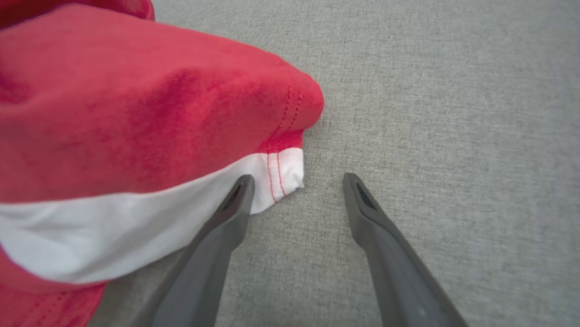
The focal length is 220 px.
- Find the distance between point (512,32) and the camera. Answer in inches. No need to be exact. Digits only.
= 5
- How far away does point (246,298) sit from the point where this was shot? Answer in inches. No need to be exact. Digits only.
= 4
- How far is point (426,138) from me, looking through this camera? Answer in inches. No need to be exact. Digits only.
= 4
